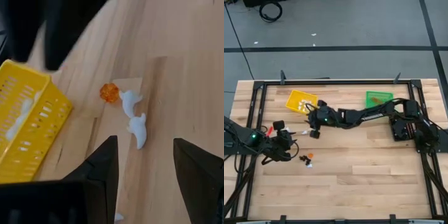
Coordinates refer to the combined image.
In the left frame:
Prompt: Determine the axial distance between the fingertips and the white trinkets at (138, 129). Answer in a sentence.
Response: The gripper's remaining advance to be level with the white trinkets at (138, 129) is 8.2 centimetres.

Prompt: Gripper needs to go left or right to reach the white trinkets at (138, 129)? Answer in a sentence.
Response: From the hand's current position, the white trinkets at (138, 129) is to the left.

